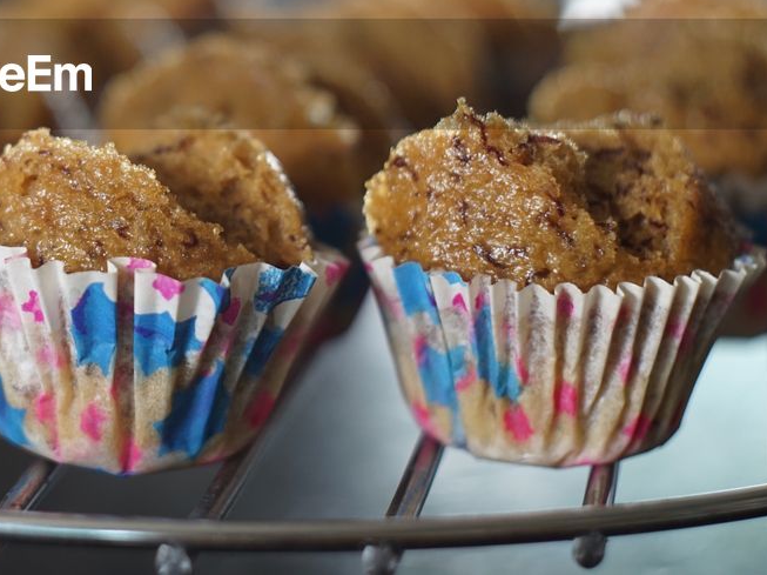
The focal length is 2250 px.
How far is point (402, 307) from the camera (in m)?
0.301
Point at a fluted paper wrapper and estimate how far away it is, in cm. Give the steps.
Position in the image: (549, 356)
Opposite edges: (392, 356), (706, 356)
Size in the image = 706 − 392 = 314 px
Physical size ≈ 4.1 cm
Distance from the camera = focal length × physical size ÷ size in the image = 2250 × 4.1 ÷ 314 = 29.4 cm
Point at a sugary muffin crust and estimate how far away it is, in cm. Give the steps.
Position in the image: (547, 204)
Opposite edges: (368, 192), (728, 219)
Size in the image = √((728 − 368)² + (219 − 192)²) = 361 px
Physical size ≈ 4.7 cm
Distance from the camera = focal length × physical size ÷ size in the image = 2250 × 4.7 ÷ 361 = 29.3 cm
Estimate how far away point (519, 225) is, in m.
0.288
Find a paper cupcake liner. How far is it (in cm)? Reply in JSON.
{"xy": [132, 354], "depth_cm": 29.3}
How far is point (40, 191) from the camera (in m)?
0.292
